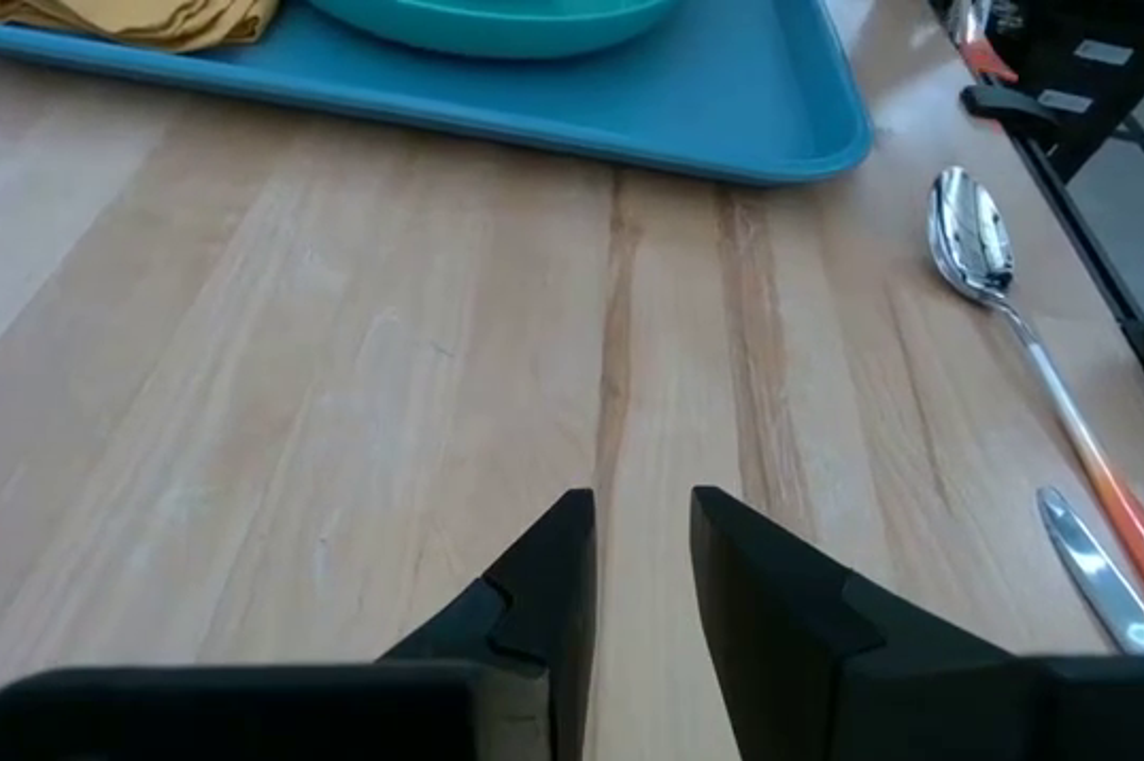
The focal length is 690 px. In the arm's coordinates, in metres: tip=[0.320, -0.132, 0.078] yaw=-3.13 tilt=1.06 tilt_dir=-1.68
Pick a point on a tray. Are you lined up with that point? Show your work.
Tray: at (721, 98)
Spot straight below the gripper: (541, 682)
Gap right in the picture ≈ 0.084 m
Gap up in the picture ≈ 0.300 m
Picture right, in the arm's axes = (cos(yaw), sin(yaw)) = (cos(-3.13), sin(-3.13)) = (-1.000, -0.012)
Picture up, in the arm's axes = (-sin(yaw), cos(yaw)) = (0.012, -1.000)
Move = gap right · picture right + gap up · picture up = 0.084 · (-1.000, -0.012) + 0.300 · (0.012, -1.000) = (-0.080, -0.301) m
New position = tip + move = (0.320, -0.132) + (-0.080, -0.301) = (0.240, -0.433) m
Distance to move = √((-0.080)² + (-0.301)²) = 0.311 m
Lined up (within 0.02 m)? 0.311 ≥ 0.02, so no
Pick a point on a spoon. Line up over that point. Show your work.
Spoon: at (966, 234)
Spot straight below the gripper: (541, 682)
Gap right in the picture ≈ 0.177 m
Gap up in the picture ≈ 0.190 m
Picture right, in the arm's axes = (cos(yaw), sin(yaw)) = (cos(-3.13), sin(-3.13)) = (-1.000, -0.012)
Picture up, in the arm's axes = (-sin(yaw), cos(yaw)) = (0.012, -1.000)
Move = gap right · picture right + gap up · picture up = 0.177 · (-1.000, -0.012) + 0.190 · (0.012, -1.000) = (-0.175, -0.192) m
New position = tip + move = (0.320, -0.132) + (-0.175, -0.192) = (0.145, -0.324) m
Distance to move = √((-0.175)² + (-0.192)²) = 0.260 m
Already lined up (within 0.02 m)? 0.260 ≥ 0.02, so no
